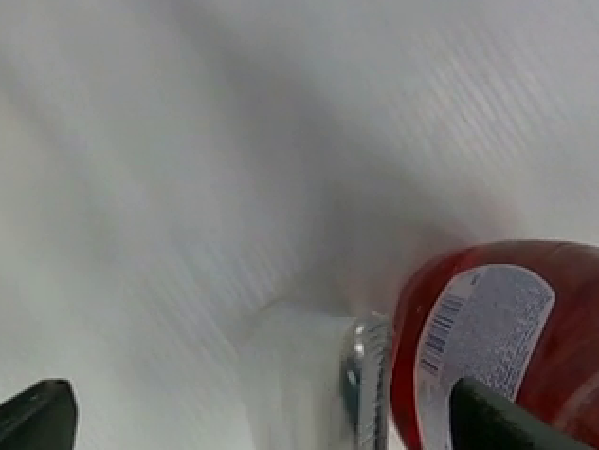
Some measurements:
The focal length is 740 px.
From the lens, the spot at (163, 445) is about 296 millimeters away.
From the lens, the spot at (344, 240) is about 299 millimeters away.
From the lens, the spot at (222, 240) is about 296 millimeters away.
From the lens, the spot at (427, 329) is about 255 millimeters away.
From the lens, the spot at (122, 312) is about 295 millimeters away.
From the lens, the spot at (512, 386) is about 175 millimeters away.
